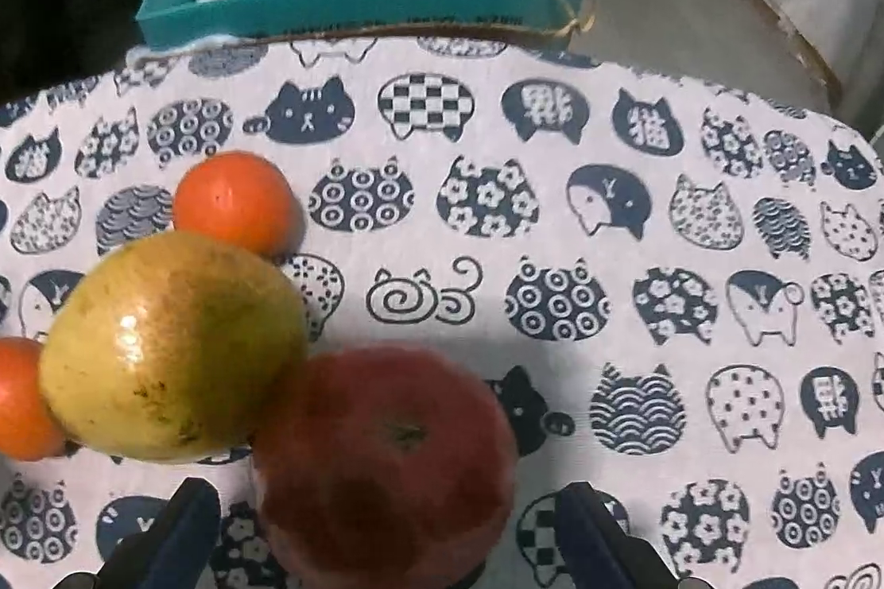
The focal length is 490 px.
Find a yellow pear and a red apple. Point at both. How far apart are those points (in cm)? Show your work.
Yellow pear: pixel (173, 346), depth ≈ 11.1 cm
Red apple: pixel (388, 474), depth ≈ 10.1 cm
Gap across the image ≈ 5.8 cm
Depth gap = 11.1 - 10.1 = 1.0 cm
Total distance = √(gap across the image² + depth gap²) = √(5.8² + 1.0²) = 5.9 cm
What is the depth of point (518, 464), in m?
0.159
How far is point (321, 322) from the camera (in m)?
0.176
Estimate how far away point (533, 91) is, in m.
0.187
